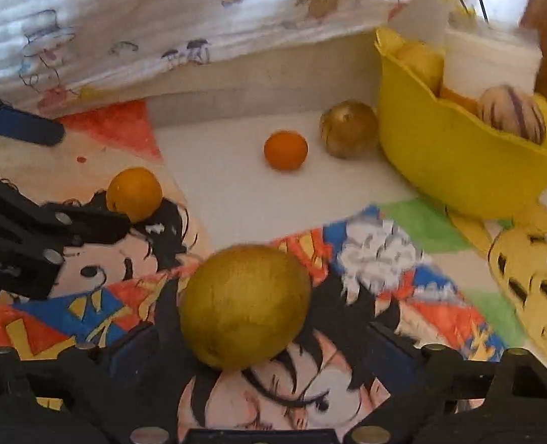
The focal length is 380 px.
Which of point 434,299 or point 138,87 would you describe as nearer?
point 434,299

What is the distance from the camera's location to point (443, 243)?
0.263 meters

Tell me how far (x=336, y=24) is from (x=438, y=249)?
0.197 m

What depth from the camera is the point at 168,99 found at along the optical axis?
0.950ft

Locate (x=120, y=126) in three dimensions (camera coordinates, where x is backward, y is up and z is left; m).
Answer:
(-0.273, 0.076, 0.119)

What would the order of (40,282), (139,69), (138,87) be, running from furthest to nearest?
(138,87)
(139,69)
(40,282)

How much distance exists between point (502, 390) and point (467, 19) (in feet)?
0.911

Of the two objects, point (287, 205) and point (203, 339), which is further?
point (287, 205)

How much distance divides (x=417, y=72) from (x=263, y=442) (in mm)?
306

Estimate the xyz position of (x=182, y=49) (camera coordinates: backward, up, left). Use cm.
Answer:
(-24.2, 12.3, 6.3)

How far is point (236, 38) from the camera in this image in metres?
0.251

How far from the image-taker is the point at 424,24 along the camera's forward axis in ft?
1.063

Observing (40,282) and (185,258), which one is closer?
(40,282)

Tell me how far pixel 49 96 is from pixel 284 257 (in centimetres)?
19.1

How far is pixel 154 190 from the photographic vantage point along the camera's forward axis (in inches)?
8.42

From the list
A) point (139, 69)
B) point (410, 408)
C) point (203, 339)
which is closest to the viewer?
point (410, 408)

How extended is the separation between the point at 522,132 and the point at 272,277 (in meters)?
0.183

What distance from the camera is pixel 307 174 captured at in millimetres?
290

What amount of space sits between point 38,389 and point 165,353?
0.335 feet

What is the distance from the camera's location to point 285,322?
14.8cm

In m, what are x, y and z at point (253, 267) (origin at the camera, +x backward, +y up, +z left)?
(-0.149, -0.018, 0.008)

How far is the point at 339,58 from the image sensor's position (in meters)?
0.332

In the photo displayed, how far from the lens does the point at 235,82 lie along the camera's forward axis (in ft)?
1.005
